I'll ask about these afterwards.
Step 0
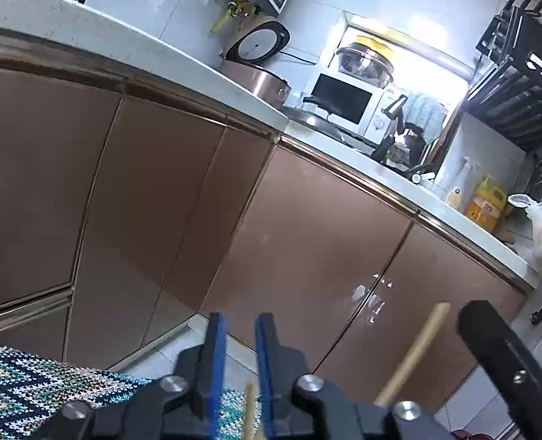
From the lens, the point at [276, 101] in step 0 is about 1.263 m away.
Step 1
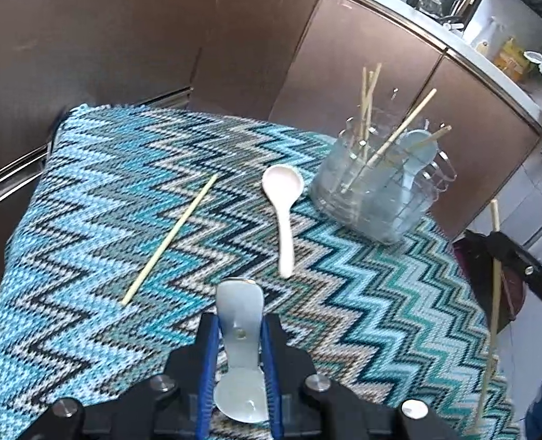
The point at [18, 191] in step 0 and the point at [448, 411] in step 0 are 1.170 m apart.
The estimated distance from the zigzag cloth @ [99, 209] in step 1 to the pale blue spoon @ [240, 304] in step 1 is 0.223 m.
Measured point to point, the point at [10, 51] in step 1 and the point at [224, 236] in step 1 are 0.319 m apart.
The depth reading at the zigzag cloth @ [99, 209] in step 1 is 0.282 m.
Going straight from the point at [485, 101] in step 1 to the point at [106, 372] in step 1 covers 1.184 m.
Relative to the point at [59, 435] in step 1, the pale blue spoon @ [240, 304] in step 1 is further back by 0.078 m.
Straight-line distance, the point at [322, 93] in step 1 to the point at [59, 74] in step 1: 0.954 m.
